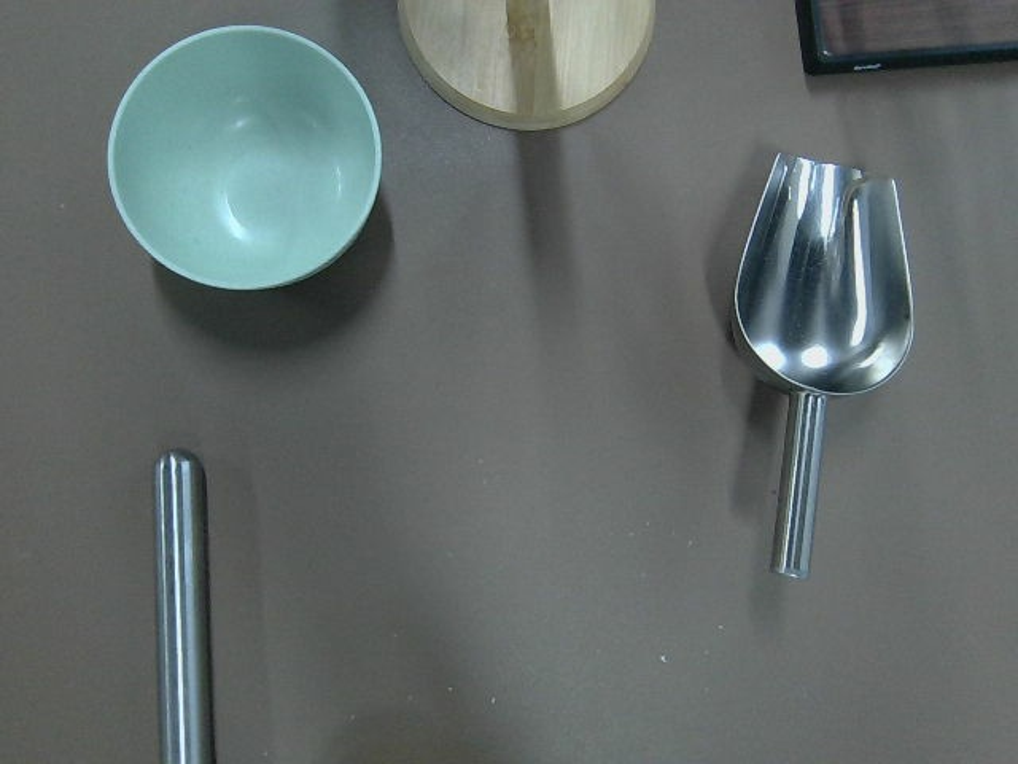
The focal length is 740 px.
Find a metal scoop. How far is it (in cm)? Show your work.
Pixel: (818, 301)
Edges: (772, 568), (852, 169)
Size in the image = √((852 - 772)² + (568 - 169)²) = 407 px
Real size ≈ 23.2 cm
Distance = focal length × real size / size in the image = 740 × 23.2 / 407 = 42.2 cm
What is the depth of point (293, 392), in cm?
41.5
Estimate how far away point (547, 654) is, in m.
0.411
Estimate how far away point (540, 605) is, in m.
0.412
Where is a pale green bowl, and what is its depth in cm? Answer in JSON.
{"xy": [244, 158], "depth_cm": 41.5}
